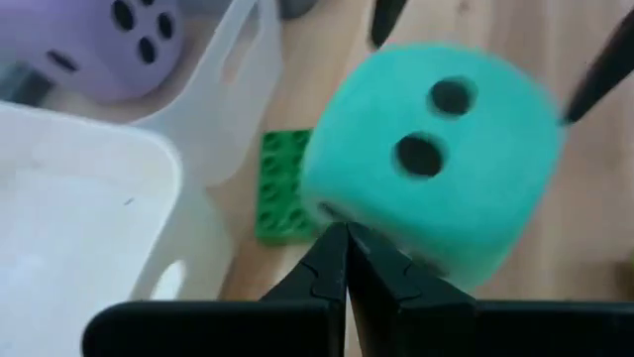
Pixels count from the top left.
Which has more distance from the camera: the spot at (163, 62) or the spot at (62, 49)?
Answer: The spot at (163, 62)
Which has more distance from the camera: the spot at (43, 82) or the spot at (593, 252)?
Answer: The spot at (43, 82)
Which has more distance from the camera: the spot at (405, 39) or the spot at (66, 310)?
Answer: The spot at (405, 39)
